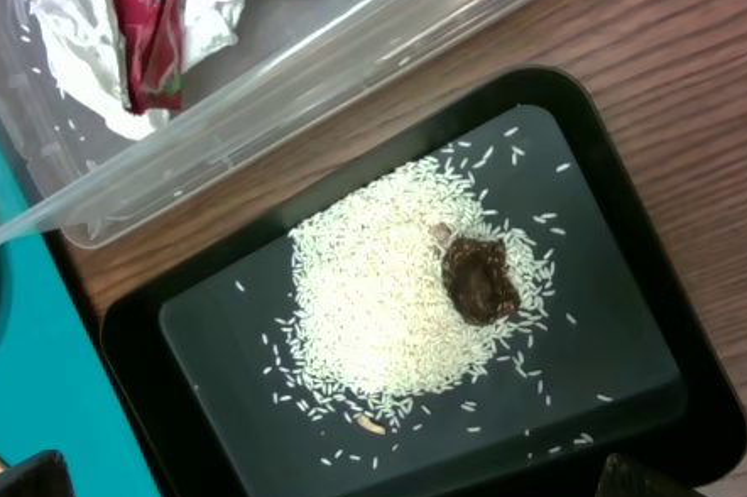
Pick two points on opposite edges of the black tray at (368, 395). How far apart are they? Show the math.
True span ≈ 27.8 cm
Edges: (176, 490), (661, 251)
Apparent span = sqrt((661 - 176)^2 + (490 - 251)^2) = 541 px
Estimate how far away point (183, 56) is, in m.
0.281
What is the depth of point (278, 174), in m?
0.296
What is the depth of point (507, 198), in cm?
26.0
